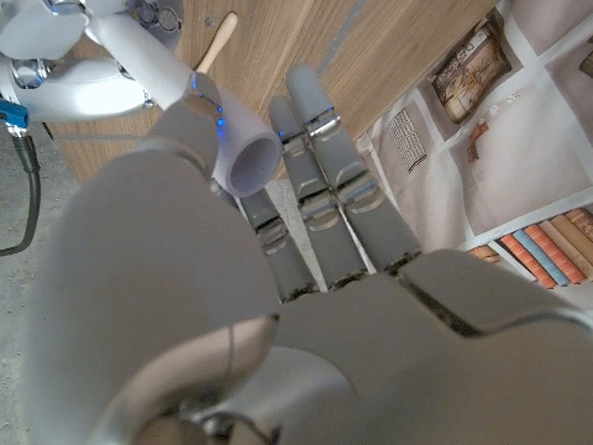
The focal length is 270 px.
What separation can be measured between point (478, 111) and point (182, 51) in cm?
53.6

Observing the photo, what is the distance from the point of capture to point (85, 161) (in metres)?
0.584

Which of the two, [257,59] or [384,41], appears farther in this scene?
[384,41]

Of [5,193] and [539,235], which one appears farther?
[5,193]

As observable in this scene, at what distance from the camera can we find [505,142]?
522 mm

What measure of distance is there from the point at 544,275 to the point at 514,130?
0.233m

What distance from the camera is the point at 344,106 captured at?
66.5cm

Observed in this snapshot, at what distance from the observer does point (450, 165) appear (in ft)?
2.058

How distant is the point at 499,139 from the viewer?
52.7cm

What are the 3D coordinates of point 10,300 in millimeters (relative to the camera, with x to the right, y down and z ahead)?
(-631, 159, 545)

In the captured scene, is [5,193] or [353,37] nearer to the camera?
[353,37]

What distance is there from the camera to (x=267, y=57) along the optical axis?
0.470m

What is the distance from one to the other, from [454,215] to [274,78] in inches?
18.02

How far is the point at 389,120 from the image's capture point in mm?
756

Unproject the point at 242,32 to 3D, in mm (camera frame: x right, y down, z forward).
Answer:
(-83, -263, 416)

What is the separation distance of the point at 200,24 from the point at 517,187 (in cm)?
57.3

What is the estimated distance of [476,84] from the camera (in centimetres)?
56.5

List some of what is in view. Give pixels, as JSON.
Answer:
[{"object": "pipe", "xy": [147, 56]}]
